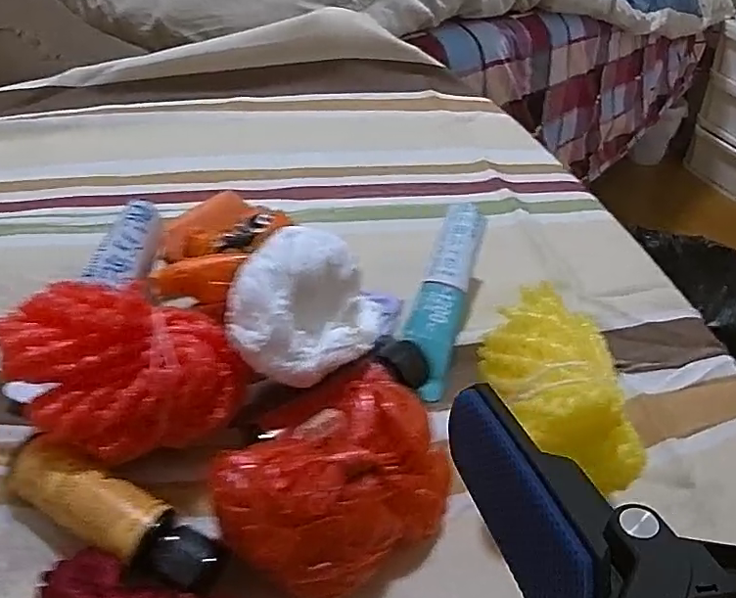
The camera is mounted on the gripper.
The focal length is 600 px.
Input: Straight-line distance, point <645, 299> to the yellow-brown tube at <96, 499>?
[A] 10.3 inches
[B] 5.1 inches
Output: A
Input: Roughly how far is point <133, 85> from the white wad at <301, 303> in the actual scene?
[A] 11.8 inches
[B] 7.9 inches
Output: A
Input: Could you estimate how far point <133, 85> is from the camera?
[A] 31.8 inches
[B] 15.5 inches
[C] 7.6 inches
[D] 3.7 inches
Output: B
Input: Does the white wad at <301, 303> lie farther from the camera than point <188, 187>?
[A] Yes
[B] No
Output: B
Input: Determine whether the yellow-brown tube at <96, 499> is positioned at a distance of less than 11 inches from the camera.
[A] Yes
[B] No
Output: A
